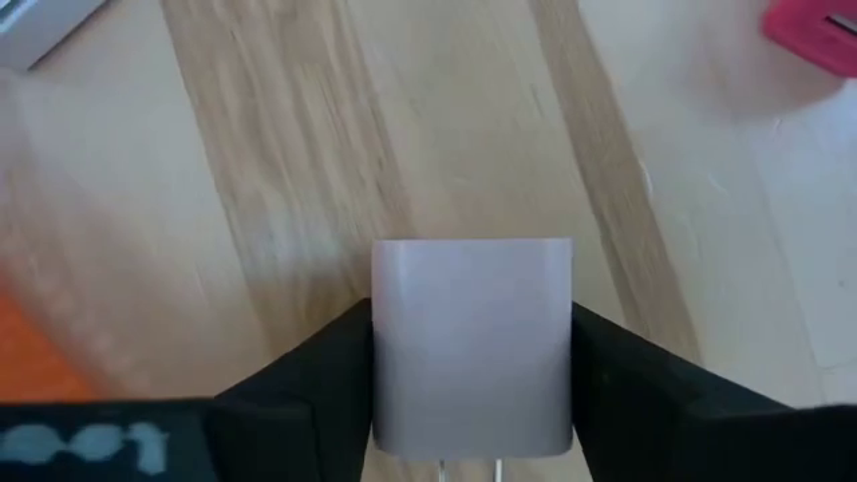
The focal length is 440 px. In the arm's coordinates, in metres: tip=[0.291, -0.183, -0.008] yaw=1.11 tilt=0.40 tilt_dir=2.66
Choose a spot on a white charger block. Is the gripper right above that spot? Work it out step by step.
White charger block: at (472, 340)
Where the gripper would land: (471, 320)
Gap right in the picture ≈ -0.003 m
Gap up in the picture ≈ -0.001 m
Picture right, in the arm's axes = (cos(yaw), sin(yaw)) = (cos(1.11), sin(1.11)) = (0.445, 0.896)
Picture up, in the arm's axes = (-sin(yaw), cos(yaw)) = (-0.896, 0.445)
Move = gap right · picture right + gap up · picture up = -0.003 · (0.445, 0.896) + (-0.001) · (-0.896, 0.445) = (0.000, -0.003) m
Target = tip + move = (0.291, -0.183) + (0.000, -0.003) = (0.291, -0.186) m
Distance to move = √(0.000² + (-0.003)²) = 0.003 m
Lined up (within 0.02 m)? 0.003 < 0.02, so yes
